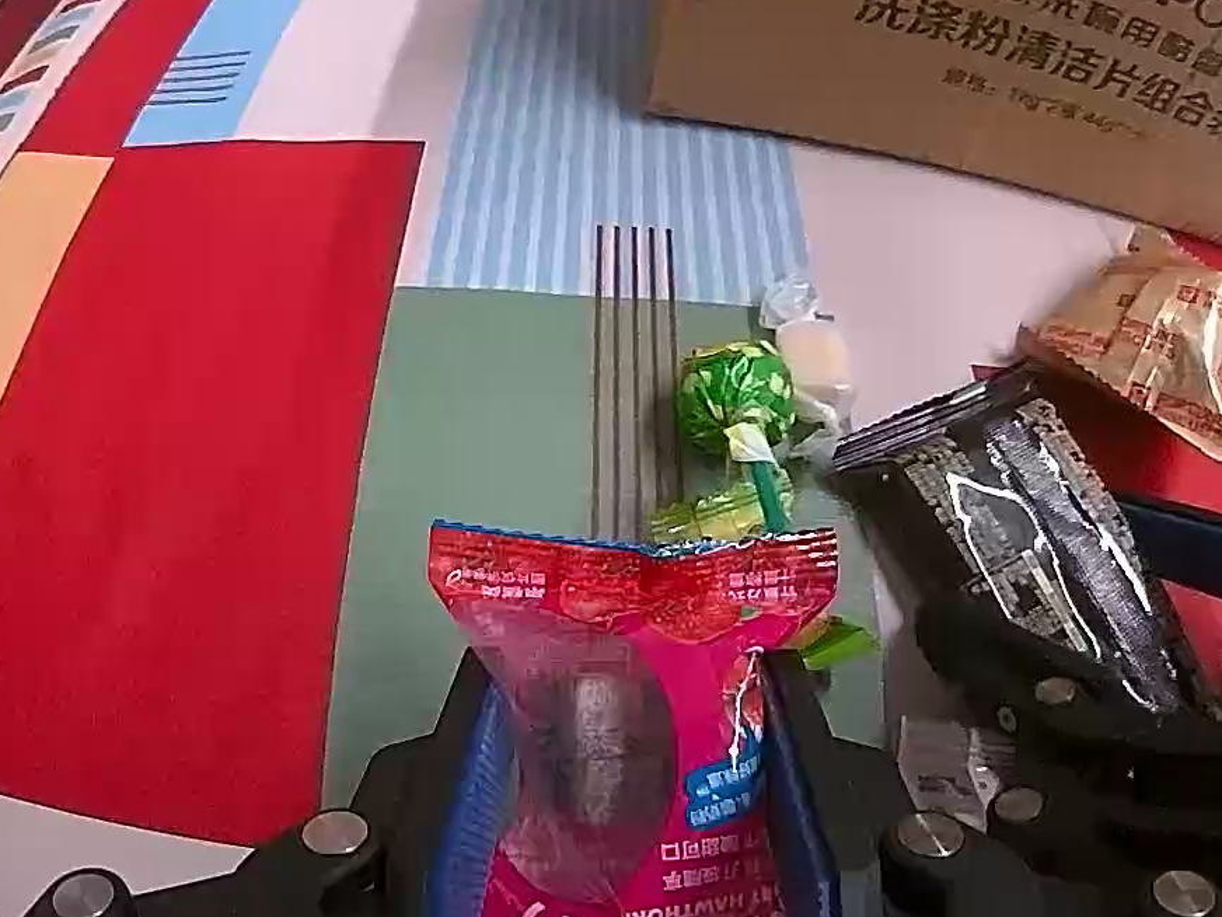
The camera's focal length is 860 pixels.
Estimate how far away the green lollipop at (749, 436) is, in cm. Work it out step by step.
Actual size ≈ 2.1 cm
Opposite edges: (684, 436), (786, 436)
Apparent size = 786 - 684 = 102 px
Distance = focal length * actual size / apparent size = 860 * 2.1 / 102 = 17.7 cm
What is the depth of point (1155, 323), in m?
0.193
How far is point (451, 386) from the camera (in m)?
0.192
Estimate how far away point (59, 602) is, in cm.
15.4
